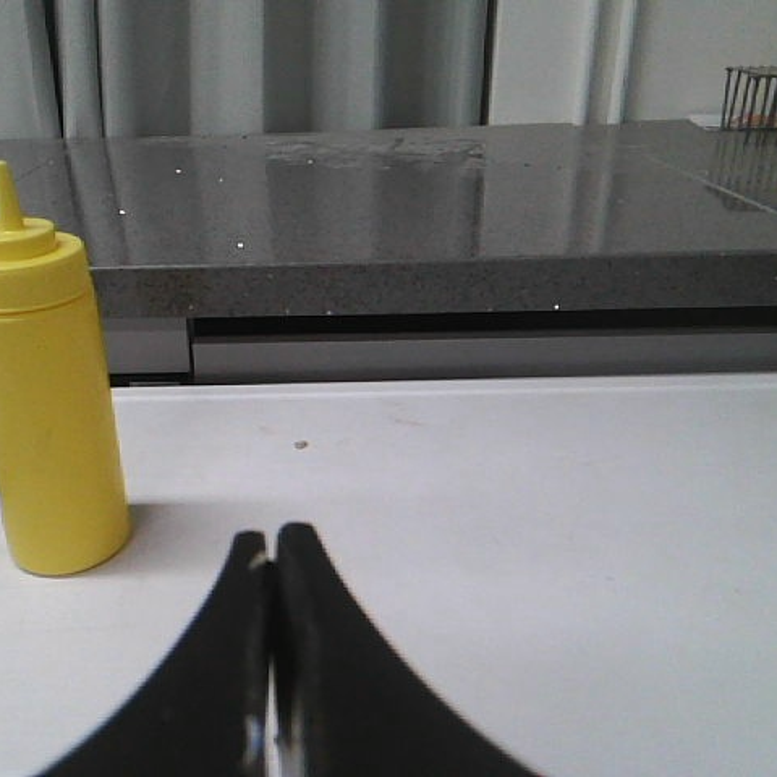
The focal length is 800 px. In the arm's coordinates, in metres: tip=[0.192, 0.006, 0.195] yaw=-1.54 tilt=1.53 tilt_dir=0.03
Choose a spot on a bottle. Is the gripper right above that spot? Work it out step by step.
Bottle: pixel (25, 308)
Going straight down, the gripper lands: below the picture
Gap right in the picture ≈ -0.112 m
Gap up in the picture ≈ 0.227 m
Picture right, in the arm's axes = (cos(yaw), sin(yaw)) = (cos(-1.54), sin(-1.54)) = (0.031, -1.000)
Picture up, in the arm's axes = (-sin(yaw), cos(yaw)) = (1.000, 0.031)
Move = gap right · picture right + gap up · picture up = -0.112 · (0.031, -1.000) + 0.227 · (1.000, 0.031) = (0.224, 0.119) m
Target = tip + move = (0.192, 0.006) + (0.224, 0.119) = (0.416, 0.125) m
Distance to move = √(0.224² + 0.119²) = 0.254 m
Lined up (within 0.02 m)? 0.254 ≥ 0.02, so no
